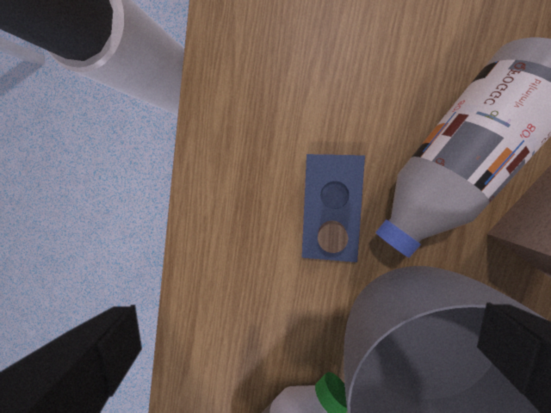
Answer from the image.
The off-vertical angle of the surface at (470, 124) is 50°.
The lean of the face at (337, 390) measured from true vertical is 0°.
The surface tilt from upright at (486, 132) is 70°.
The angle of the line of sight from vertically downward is 12°.
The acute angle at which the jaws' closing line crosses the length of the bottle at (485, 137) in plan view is 54°.
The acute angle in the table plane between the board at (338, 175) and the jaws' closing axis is 88°.
